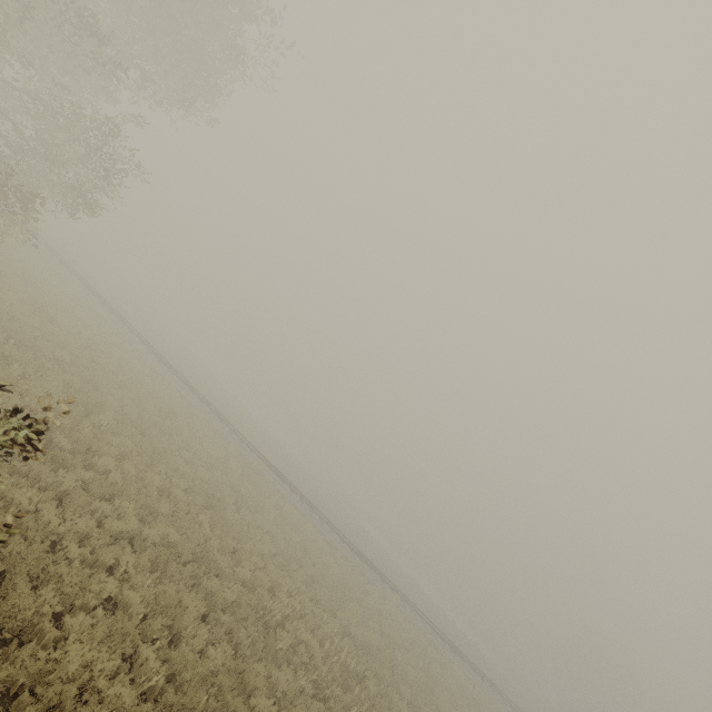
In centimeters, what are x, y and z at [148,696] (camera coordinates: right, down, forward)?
(-356, 585, 611)

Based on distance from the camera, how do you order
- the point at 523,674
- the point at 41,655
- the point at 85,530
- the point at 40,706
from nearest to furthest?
the point at 40,706, the point at 41,655, the point at 85,530, the point at 523,674

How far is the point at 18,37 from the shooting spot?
45.3ft

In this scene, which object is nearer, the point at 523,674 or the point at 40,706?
the point at 40,706

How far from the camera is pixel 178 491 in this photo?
12.0m

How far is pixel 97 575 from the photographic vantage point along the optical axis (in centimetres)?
700

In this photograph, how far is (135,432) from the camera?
13.8 metres

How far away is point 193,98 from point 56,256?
18.7 m

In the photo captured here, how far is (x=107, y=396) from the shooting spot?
576 inches

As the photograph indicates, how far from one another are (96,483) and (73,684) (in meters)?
5.45

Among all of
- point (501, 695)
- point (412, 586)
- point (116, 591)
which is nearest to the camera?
point (116, 591)

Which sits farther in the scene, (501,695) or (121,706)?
(501,695)

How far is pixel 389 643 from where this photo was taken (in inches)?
679

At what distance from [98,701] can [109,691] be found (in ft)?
1.05

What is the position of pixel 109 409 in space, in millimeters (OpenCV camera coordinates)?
(-9756, 2136, 14094)

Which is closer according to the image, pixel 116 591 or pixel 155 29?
pixel 116 591

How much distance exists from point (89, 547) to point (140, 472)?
4.42m

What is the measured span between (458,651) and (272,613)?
88.6 feet

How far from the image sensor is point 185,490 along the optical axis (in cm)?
1398
